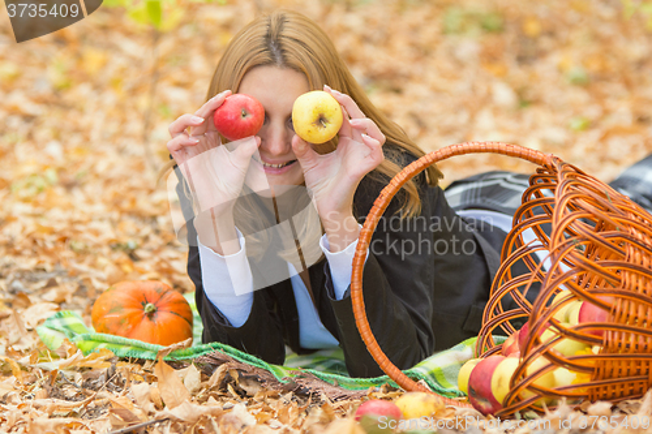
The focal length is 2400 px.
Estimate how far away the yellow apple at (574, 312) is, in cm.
317.9
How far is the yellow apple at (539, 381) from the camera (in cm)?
313.7
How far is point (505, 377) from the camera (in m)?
3.145
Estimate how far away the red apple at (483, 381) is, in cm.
316.8
